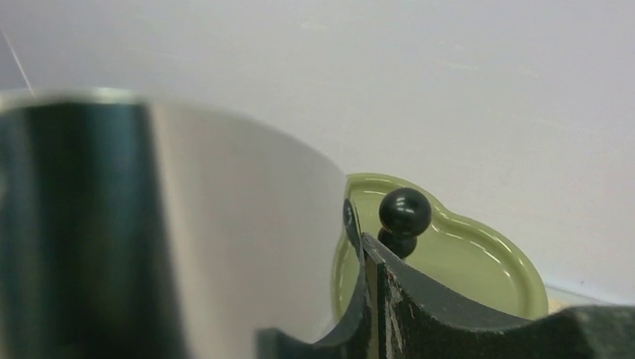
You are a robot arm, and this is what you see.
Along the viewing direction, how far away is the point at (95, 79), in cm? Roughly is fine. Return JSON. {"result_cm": 60}
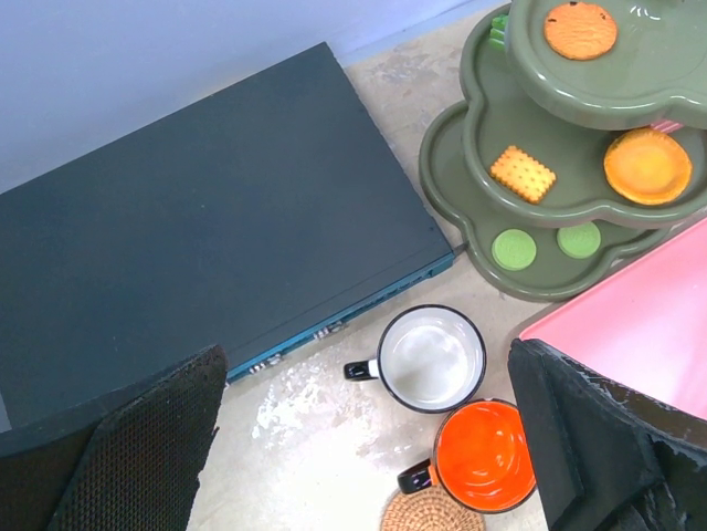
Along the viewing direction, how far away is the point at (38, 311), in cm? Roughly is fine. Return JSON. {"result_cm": 49}
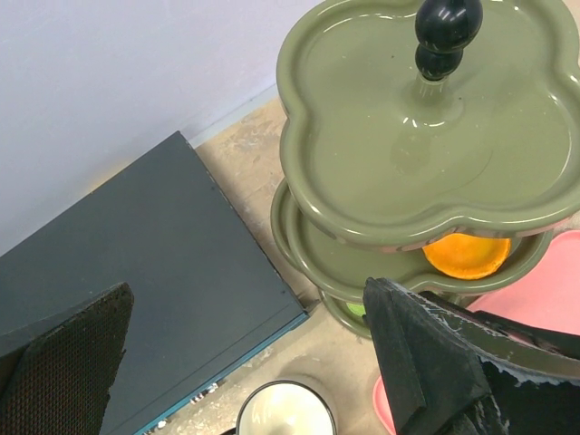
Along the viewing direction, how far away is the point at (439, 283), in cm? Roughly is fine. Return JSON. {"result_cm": 31}
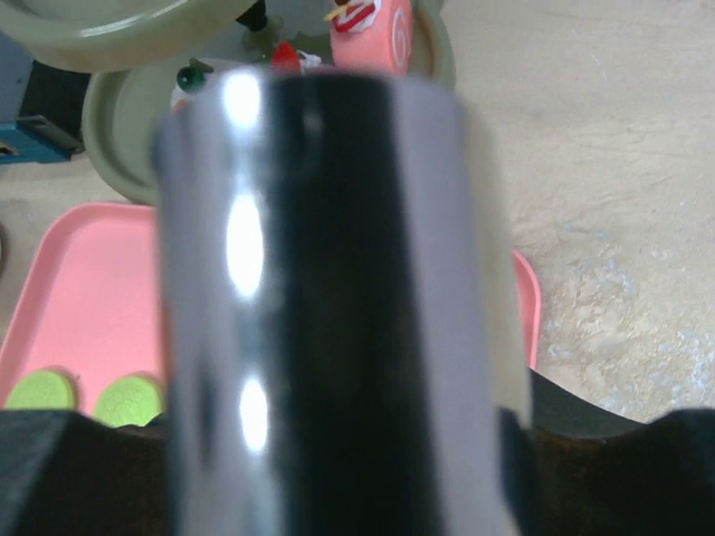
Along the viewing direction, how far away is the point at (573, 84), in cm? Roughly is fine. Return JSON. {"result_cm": 27}
